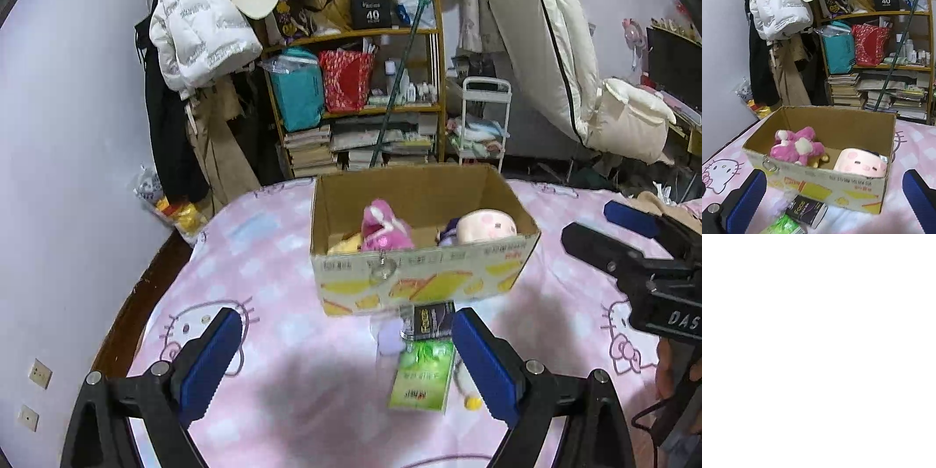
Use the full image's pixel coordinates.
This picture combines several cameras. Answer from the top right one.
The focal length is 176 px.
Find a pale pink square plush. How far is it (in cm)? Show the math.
Position in the image: (861, 165)
Endpoints: (837, 158), (887, 167)
Apparent size = √((887 − 837)² + (167 − 158)²) = 51 px
Real size ≈ 7.4 cm
Depth = focal length × real size ÷ apparent size = 176 × 7.4 ÷ 51 = 25.5 cm
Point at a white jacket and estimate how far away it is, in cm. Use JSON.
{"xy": [776, 7], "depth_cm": 70.0}
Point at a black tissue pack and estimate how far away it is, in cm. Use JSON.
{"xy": [807, 209], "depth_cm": 26.4}
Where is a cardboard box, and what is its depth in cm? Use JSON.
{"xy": [836, 184], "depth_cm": 23.5}
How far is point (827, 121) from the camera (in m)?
0.362
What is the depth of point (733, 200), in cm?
7.1
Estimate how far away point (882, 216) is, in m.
0.255
